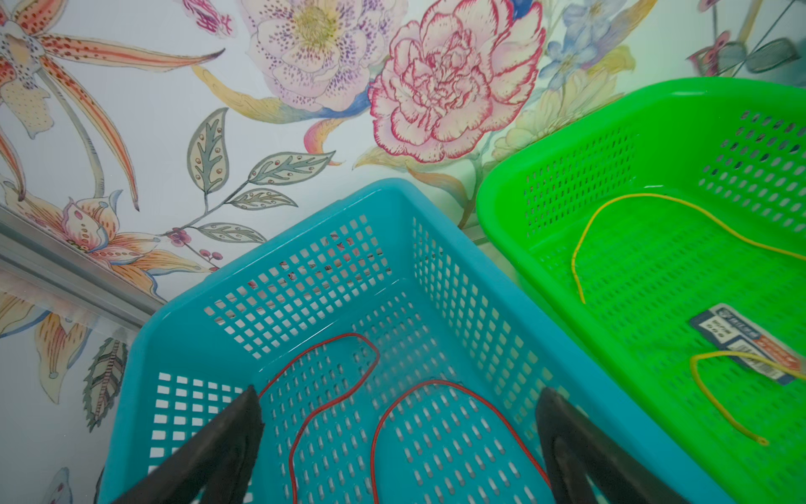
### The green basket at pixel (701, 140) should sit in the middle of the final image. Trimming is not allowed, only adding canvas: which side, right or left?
Right.

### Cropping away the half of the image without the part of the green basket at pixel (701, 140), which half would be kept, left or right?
Right.

